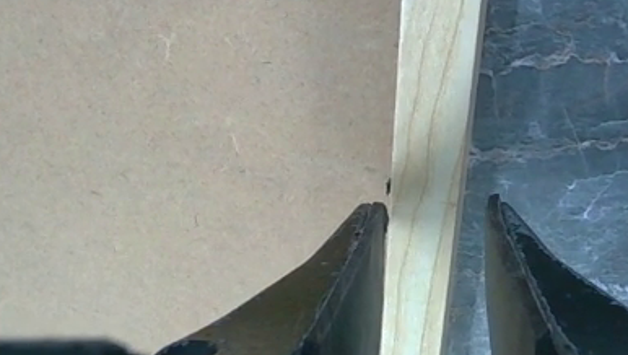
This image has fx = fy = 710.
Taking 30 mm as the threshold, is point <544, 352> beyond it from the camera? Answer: Yes
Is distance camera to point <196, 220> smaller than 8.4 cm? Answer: No
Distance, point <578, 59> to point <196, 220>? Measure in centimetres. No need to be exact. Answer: Best guess: 10 cm.
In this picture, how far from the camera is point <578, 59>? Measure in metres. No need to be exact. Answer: The camera is 0.14 m from point <578, 59>.
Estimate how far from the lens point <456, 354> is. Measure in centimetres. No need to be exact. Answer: Close to 19 cm.
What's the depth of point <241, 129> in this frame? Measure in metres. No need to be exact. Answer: Estimated at 0.17 m.
